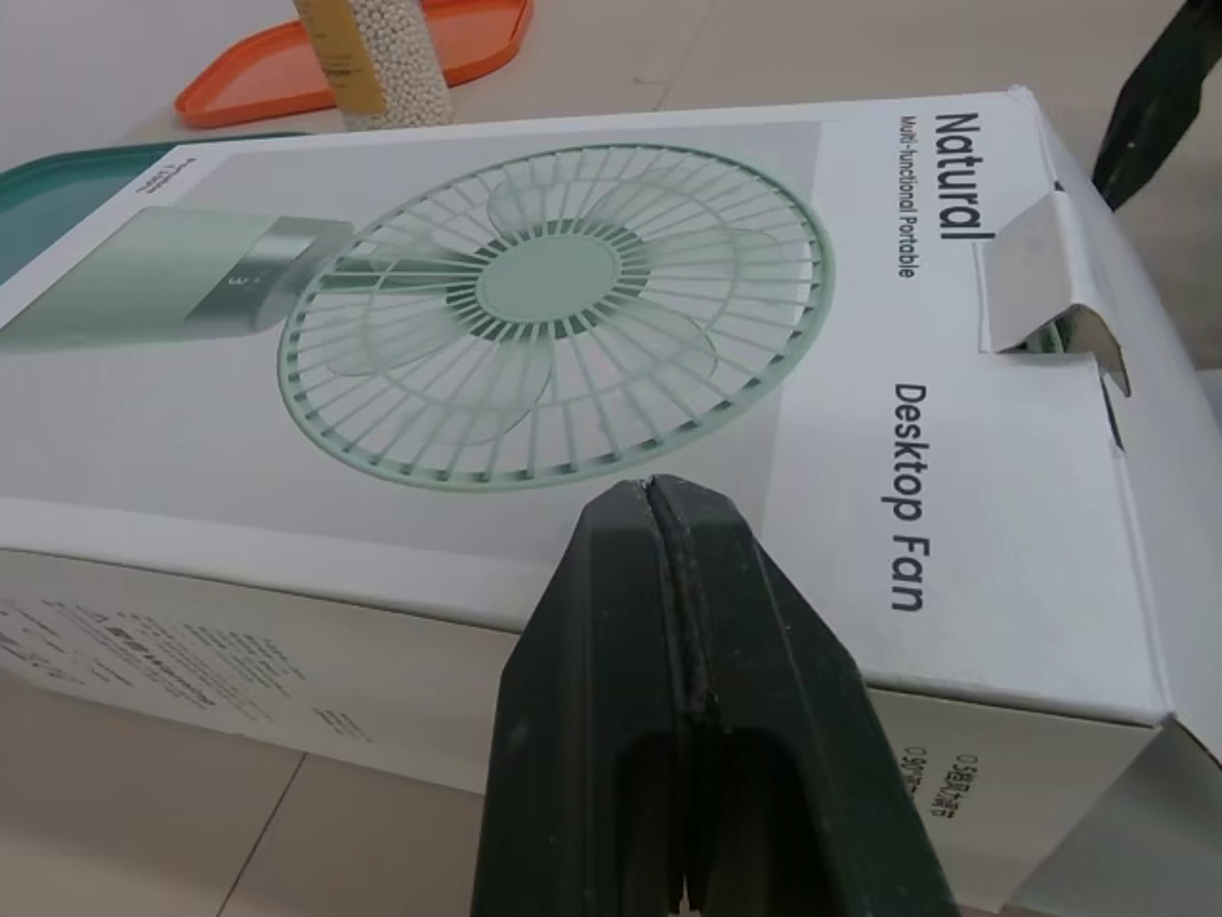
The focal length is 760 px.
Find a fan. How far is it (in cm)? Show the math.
Position in the image: (566, 314)
Edge pixels: (280, 386), (825, 249)
Span in pixels = √((825 − 280)² + (386 − 249)²) = 562 px
Real span ≈ 10.7 cm
Depth = focal length × real span ÷ span in pixels = 760 × 10.7 ÷ 562 = 14.5 cm
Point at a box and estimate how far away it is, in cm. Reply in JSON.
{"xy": [329, 381], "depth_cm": 14.0}
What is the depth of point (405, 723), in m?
0.144
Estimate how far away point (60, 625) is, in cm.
15.2
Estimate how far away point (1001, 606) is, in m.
0.090
